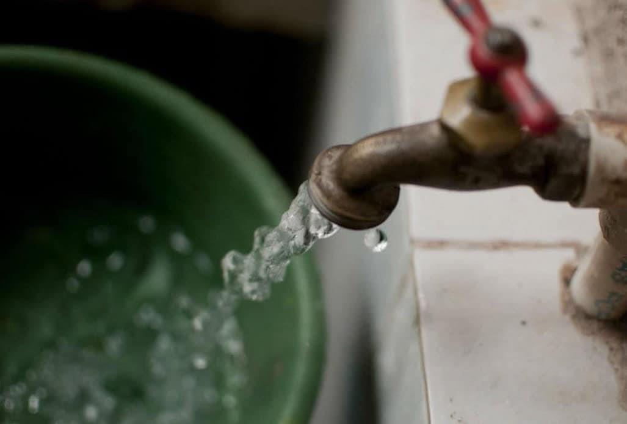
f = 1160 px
Tell me how much more distant point (584, 303) is than the brass faucet spout seen at (440, 166). Measure in cm. A rough figure will do. Say it as you would aloud.
=> eight centimetres
Tell me how much more distant point (560, 3) is than point (438, 162). Measure in cm. A rough figure will do. Say it as you would aloud.
=> seventeen centimetres
how far away is the brass faucet spout seen at (440, 166) from the hexagonal nut on faucet seen at (478, 121)
Measure in cm. A rough figure will do. Say it as you would aloud.
=> two centimetres
How far is point (438, 162) from the red faucet handle seen at (513, 77)? Measure in cm. A rough figure will do. Say it as you would aloud.
=> five centimetres
Give me the range from the camera to the hexagonal nut on faucet seen at (478, 121). Measure in cm. A rough figure will do. Say it as you would aloud.
=> thirty-five centimetres
What distance separates the red faucet handle seen at (513, 77) from the camera? Measure in cm. A rough figure will do. Say it as you would aloud.
=> thirty-three centimetres
how about point (583, 152), is it farther than 20 centimetres from the camera
Return a boolean.
=> true
